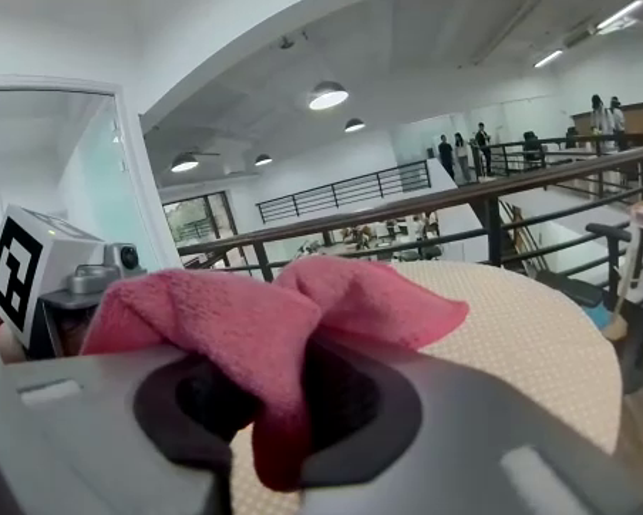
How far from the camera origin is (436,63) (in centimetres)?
450.5

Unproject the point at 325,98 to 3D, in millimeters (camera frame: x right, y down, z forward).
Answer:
(112, -2056, 2355)

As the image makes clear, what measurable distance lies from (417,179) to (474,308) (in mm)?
7426

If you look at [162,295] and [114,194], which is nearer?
[162,295]

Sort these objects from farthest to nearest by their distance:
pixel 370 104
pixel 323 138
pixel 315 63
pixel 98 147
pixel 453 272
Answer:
pixel 323 138 > pixel 370 104 > pixel 315 63 > pixel 98 147 > pixel 453 272

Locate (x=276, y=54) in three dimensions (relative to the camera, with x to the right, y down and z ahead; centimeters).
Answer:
(-70.8, -374.4, 285.1)

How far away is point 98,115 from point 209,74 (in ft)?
3.241

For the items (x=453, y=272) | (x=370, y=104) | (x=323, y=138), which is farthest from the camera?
(x=323, y=138)

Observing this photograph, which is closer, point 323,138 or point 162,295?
point 162,295

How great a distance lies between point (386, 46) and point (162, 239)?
5.921 metres

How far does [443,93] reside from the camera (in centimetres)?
514.3

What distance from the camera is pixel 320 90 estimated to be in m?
2.230

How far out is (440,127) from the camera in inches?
236.38

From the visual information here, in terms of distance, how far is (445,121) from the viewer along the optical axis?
5866 millimetres

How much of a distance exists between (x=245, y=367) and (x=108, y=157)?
79.33 inches

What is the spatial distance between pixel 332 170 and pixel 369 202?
5.610 ft

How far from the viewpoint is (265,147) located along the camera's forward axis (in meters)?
6.386

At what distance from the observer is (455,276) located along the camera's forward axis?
75.3 centimetres

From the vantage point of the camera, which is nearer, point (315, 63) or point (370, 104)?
point (315, 63)

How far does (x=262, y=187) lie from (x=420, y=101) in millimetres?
6252

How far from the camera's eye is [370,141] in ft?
21.118

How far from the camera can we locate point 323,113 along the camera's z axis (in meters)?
5.874

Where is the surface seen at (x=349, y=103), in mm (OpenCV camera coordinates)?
(1028, -4727, 5665)
